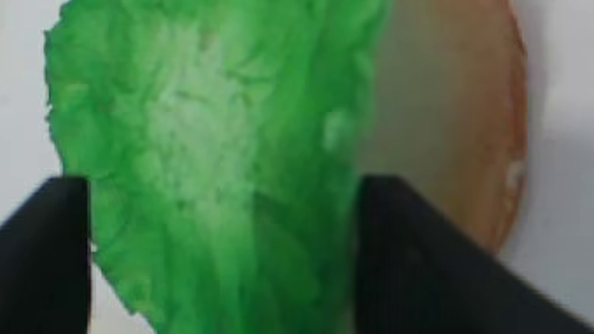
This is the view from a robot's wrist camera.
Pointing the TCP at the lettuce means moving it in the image up.
